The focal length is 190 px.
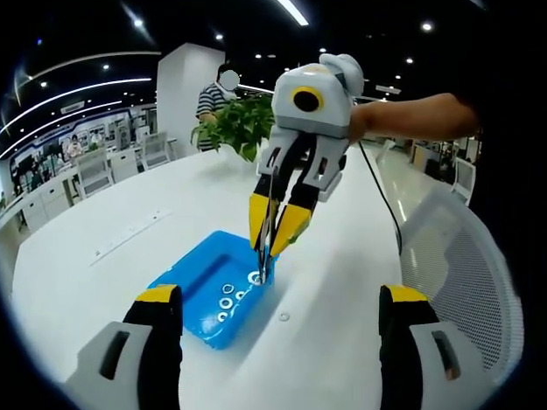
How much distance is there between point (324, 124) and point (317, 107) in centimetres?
2.3

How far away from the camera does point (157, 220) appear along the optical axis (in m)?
0.428

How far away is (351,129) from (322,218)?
292mm

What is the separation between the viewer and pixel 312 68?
0.427 feet

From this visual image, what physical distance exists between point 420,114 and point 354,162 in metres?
0.951

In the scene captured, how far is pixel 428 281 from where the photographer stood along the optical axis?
21.7cm

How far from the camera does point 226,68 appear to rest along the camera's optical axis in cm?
139.5

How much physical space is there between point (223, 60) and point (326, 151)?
418.9 centimetres

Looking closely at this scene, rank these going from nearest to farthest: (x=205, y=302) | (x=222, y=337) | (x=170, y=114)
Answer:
(x=222, y=337)
(x=205, y=302)
(x=170, y=114)

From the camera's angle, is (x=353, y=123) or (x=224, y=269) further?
(x=224, y=269)

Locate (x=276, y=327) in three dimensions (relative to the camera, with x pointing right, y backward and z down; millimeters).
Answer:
(2, -204, 160)

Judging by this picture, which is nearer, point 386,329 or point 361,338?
point 386,329

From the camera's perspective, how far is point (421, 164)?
12.004 ft

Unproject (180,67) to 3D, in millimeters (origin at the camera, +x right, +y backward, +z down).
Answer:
(-1646, -2263, -2395)

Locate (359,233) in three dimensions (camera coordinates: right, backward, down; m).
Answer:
(0.198, -0.392, 0.067)

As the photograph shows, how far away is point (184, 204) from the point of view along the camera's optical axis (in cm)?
51.8

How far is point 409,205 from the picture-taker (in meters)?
2.177

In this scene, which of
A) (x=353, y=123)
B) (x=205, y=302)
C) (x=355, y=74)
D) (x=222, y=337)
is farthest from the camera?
(x=205, y=302)

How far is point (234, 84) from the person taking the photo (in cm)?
147.9

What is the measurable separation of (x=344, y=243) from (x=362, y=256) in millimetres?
52

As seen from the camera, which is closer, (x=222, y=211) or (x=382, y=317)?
(x=382, y=317)

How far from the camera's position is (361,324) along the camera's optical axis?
19.5 cm

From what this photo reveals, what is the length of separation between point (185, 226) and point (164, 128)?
3.333 m
